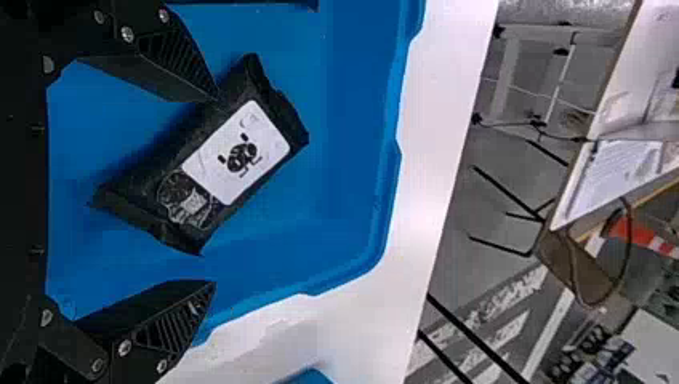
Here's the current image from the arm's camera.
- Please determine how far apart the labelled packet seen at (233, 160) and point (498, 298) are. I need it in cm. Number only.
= 338.5
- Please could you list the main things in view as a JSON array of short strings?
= ["black gripper fingers", "blue bin", "black packet with a white label", "white surface", "grey floor"]
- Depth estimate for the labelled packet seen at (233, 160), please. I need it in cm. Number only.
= 23.7
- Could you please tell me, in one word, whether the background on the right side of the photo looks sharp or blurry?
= Blurry
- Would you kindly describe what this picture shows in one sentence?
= A black gripper is open over a blue bin holding a dark packet with a white label, with a white surface beside the bin and a cluttered room in the background.
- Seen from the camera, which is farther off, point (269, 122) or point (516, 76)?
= point (516, 76)
